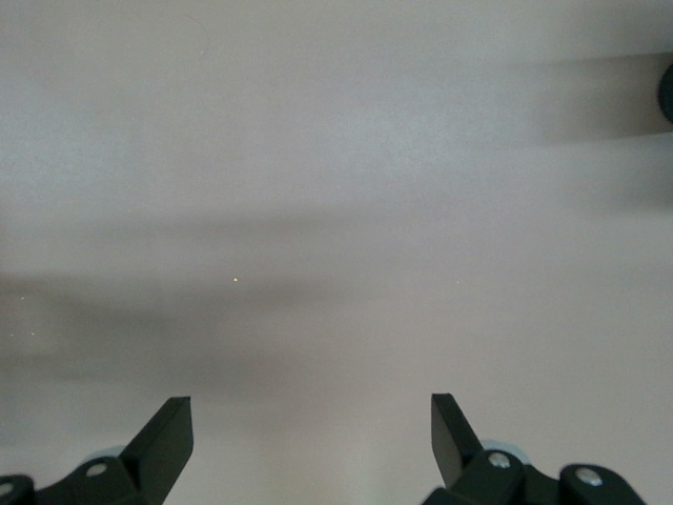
Q: What depth would a depth sensor at the camera report for the surface at [268, 347]? In m, please. Leave out the unit.
A: 0.593
Q: Which object has the greater depth, the surface at [251, 458] or the surface at [603, 169]?
A: surface at [251, 458]
Q: What distance separates the surface at [303, 298] from the camera? In m, please. Leave out the unit.
A: 0.578
Q: I want to know how far the surface at [274, 399] is from the camera. In m, please. Leave out the unit.
A: 0.609
Q: How far away from the viewer does the surface at [620, 66] sit? In m, please. Leave out the unit.
A: 0.512
Q: Estimate the distance between the camera and the surface at [15, 336]. In m, please. Leave out the unit.
A: 0.598
